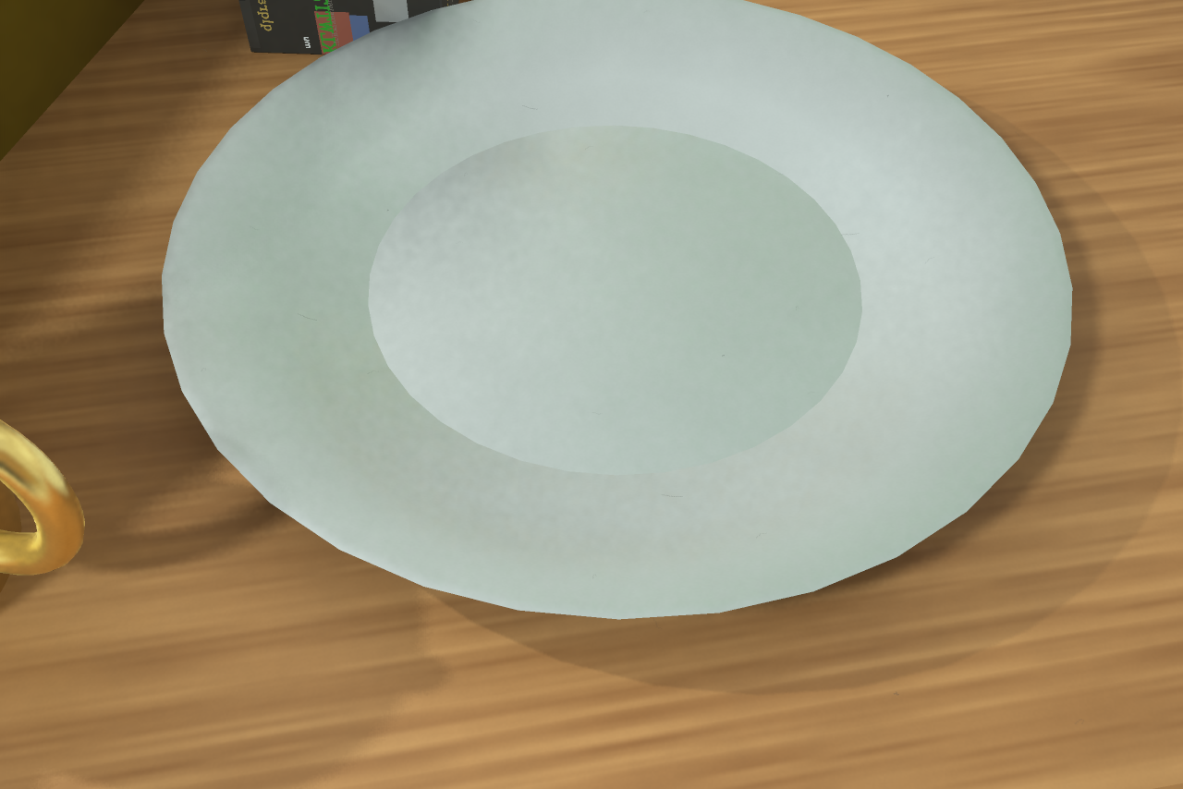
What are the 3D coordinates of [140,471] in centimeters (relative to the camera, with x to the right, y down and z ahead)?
(-12.3, 2.1, 33.1)

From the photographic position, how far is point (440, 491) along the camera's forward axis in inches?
12.36

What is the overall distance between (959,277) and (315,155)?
0.208 meters

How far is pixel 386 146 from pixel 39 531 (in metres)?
0.187

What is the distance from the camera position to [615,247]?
385mm

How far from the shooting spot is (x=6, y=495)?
31.4cm

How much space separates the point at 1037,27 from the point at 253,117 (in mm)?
300

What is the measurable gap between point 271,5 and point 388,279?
0.449 feet

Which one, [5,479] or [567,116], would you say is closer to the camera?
[5,479]

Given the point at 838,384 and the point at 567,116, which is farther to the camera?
the point at 567,116

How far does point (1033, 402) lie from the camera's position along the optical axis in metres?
0.318

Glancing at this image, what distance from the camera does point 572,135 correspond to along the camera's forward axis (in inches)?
16.59

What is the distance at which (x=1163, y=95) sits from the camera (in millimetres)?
446

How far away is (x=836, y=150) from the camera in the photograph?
409mm

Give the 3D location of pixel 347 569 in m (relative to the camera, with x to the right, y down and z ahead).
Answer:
(-0.063, 0.045, 0.312)

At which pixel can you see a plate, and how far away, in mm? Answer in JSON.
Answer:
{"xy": [616, 303], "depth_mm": 369}

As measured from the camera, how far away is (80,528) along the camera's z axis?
27.1cm

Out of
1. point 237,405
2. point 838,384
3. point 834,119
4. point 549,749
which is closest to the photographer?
point 549,749
